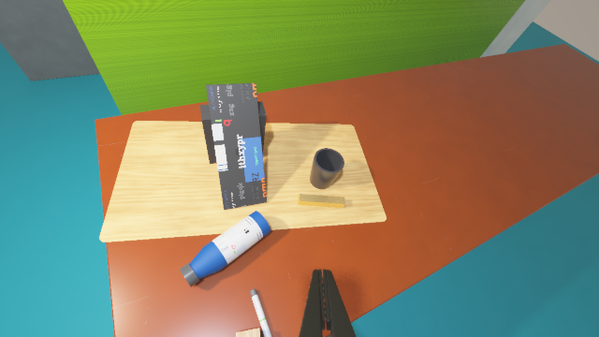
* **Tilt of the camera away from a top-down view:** 37 deg
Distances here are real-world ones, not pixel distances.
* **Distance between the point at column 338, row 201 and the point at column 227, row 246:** 21.1 cm
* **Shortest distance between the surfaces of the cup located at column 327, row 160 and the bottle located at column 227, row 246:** 12.6 cm
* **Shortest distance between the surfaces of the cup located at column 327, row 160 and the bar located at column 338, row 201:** 2.1 cm
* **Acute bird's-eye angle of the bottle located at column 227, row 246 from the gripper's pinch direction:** 45 deg
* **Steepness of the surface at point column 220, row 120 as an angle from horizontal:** 49 deg
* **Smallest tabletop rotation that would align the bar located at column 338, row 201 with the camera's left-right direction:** 1 deg
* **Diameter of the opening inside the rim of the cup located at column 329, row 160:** 4.9 cm
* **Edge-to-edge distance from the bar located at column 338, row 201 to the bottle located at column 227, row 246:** 7.8 cm
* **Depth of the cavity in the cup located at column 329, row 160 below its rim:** 6.4 cm
